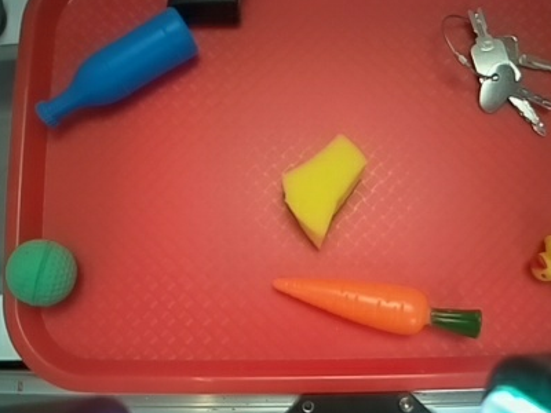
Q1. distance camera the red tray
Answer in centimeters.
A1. about 29.8 cm

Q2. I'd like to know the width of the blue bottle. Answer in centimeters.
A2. about 3.2 cm

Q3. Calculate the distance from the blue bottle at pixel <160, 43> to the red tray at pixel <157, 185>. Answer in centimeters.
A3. about 8.9 cm

